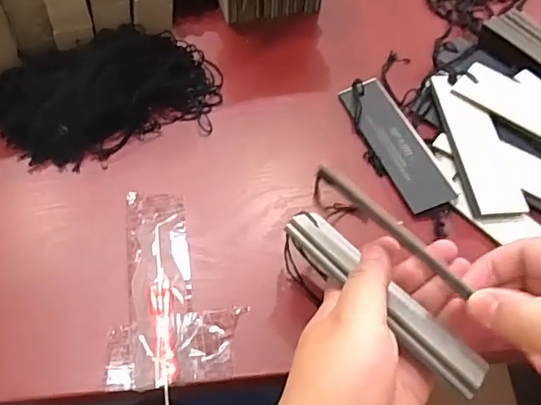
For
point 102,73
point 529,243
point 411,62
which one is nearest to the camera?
point 529,243

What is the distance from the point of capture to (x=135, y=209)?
356 millimetres

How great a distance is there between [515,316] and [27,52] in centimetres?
41.5

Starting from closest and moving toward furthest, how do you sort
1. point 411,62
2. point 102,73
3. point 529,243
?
point 529,243 → point 102,73 → point 411,62

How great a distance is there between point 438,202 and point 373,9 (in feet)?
0.768

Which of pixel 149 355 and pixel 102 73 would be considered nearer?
pixel 149 355

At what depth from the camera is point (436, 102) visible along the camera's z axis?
42.7cm

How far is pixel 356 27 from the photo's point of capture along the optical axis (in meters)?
0.498

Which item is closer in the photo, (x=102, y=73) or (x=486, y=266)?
(x=486, y=266)

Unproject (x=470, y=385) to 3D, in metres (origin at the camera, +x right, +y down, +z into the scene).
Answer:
(0.095, 0.090, 0.257)

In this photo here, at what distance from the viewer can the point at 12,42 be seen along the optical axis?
1.304ft

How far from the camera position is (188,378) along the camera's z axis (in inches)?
11.26

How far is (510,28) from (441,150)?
0.443 ft

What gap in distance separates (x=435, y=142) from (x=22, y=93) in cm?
31.3

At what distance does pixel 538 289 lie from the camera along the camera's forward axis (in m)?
0.288

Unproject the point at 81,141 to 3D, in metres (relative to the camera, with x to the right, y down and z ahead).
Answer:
(-0.149, -0.048, 0.379)

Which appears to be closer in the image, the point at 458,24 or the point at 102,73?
the point at 102,73

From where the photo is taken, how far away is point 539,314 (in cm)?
23.4

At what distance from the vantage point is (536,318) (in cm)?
23.3

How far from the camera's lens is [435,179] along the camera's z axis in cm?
38.4

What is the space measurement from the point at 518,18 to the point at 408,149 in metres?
0.166

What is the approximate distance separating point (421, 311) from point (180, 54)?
0.283m

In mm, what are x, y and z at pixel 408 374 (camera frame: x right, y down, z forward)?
(70, 90, 271)
